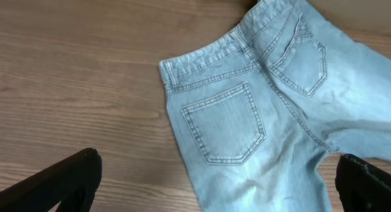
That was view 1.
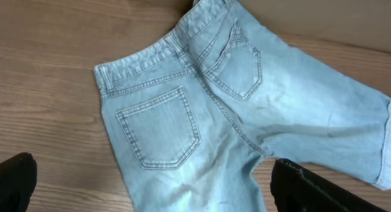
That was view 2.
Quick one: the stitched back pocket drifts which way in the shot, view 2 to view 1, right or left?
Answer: right
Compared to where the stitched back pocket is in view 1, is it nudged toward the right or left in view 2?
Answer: left
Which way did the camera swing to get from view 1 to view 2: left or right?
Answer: right
